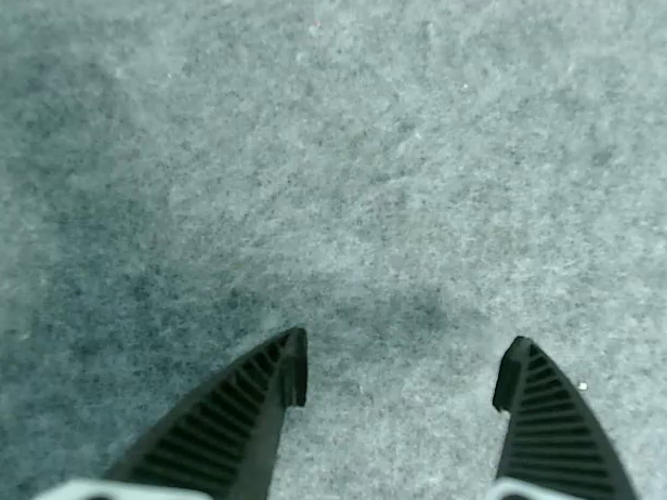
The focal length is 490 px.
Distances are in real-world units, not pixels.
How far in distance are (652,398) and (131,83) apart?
17.6 cm

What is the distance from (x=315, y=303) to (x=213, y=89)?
7.0cm

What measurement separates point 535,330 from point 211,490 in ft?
0.327

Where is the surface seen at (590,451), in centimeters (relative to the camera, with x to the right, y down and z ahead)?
(4.6, 3.6, 8.6)

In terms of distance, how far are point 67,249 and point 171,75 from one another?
5.8 centimetres

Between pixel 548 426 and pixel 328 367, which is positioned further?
pixel 328 367

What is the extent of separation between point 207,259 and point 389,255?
2.03 inches

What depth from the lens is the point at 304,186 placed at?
142 mm

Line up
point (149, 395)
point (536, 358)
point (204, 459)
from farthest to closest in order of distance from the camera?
point (149, 395)
point (536, 358)
point (204, 459)

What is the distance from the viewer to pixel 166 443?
85 millimetres

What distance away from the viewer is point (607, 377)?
139 mm

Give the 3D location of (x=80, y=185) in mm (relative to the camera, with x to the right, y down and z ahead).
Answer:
(-71, -18, 139)

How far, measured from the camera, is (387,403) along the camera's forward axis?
0.134m

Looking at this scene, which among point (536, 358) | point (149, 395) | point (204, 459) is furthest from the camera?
point (149, 395)

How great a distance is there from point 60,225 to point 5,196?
0.017 metres

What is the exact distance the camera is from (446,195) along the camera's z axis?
5.67 inches

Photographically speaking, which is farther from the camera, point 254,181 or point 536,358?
point 254,181

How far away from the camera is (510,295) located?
5.54 inches

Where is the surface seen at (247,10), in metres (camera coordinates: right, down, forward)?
(-0.026, -0.073, 0.150)

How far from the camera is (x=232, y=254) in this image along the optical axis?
0.138 m

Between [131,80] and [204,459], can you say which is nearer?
[204,459]

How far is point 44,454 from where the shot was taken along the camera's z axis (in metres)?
0.128

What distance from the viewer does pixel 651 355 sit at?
0.140 metres
